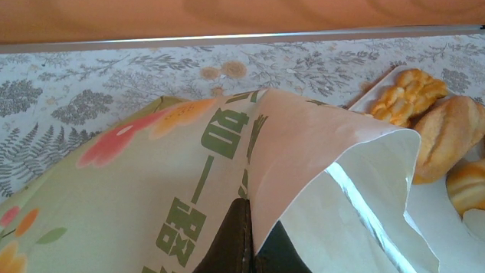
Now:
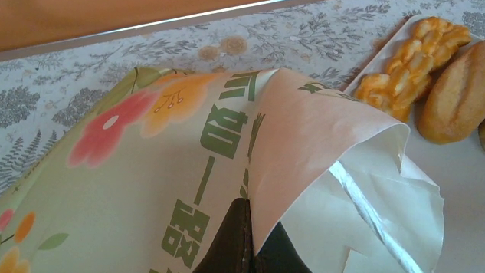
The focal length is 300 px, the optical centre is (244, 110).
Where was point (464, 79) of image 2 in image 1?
[439, 127]
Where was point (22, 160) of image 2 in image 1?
[16, 150]
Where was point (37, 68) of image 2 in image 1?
[43, 65]
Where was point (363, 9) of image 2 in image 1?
[355, 54]
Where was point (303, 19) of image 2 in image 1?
[300, 55]
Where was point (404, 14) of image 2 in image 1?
[391, 64]
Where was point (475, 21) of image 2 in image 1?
[452, 78]
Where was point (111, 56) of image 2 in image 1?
[117, 63]
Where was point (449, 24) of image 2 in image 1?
[429, 77]
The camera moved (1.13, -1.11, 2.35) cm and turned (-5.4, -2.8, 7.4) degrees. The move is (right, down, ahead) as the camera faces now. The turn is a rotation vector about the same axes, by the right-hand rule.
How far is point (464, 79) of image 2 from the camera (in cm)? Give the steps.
Same point in image 1: (439, 127)
Lens distortion: small
Corrected for the turn = (439, 127) rotated by (5.4, 2.8, -7.4) degrees = (460, 72)
Shift in y = 72 - 79 = -7 px, too small to triangulate
Depth by eye: about 35.6 cm
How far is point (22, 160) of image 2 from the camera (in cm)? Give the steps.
Same point in image 1: (16, 150)
Lens distortion: small
Corrected for the turn = (16, 150) rotated by (5.4, 2.8, -7.4) degrees = (46, 147)
Shift in x = 46 - 22 = 24 px
Pixels from centre = 46 - 244 = -198 px
Depth = (focal length * move right - pixels from centre * move ahead) / shift = (300 * 1.13 - (-198) * 2.35) / 24 = (339 - (-465.3)) / 24 = 804.3 / 24 = 33.5 cm
